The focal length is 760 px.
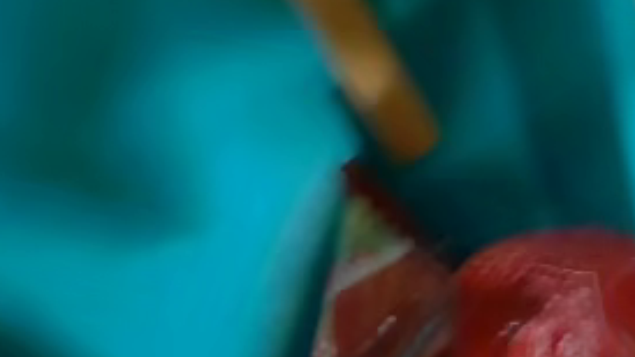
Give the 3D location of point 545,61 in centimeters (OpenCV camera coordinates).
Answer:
(3.0, -1.5, 9.6)

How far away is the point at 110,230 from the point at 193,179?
0.050 ft

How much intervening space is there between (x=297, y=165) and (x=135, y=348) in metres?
0.043

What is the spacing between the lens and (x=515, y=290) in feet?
0.277

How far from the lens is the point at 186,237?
0.118m

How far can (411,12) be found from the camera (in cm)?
9.8

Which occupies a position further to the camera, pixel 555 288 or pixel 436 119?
pixel 436 119

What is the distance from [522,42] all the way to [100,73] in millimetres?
55

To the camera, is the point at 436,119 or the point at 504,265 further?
the point at 436,119

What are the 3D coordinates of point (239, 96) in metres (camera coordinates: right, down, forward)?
(-0.010, -0.011, 0.105)

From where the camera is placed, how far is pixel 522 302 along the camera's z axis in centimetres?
8.4

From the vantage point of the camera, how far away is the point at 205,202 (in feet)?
0.375

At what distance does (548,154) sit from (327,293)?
0.039 meters

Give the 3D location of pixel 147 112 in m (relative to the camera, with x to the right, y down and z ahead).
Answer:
(-0.022, -0.009, 0.107)

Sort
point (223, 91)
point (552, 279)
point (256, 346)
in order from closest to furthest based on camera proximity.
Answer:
point (552, 279) → point (223, 91) → point (256, 346)

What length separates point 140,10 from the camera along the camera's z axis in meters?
0.099

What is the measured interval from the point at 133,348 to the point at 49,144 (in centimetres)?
3.8

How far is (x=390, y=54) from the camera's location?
98mm

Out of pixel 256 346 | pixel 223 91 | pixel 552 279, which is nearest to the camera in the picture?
pixel 552 279

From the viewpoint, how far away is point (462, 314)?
8.6 centimetres

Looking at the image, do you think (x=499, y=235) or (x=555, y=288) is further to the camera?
(x=499, y=235)

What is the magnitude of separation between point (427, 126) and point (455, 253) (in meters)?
0.024

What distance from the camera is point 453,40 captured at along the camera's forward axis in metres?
0.100
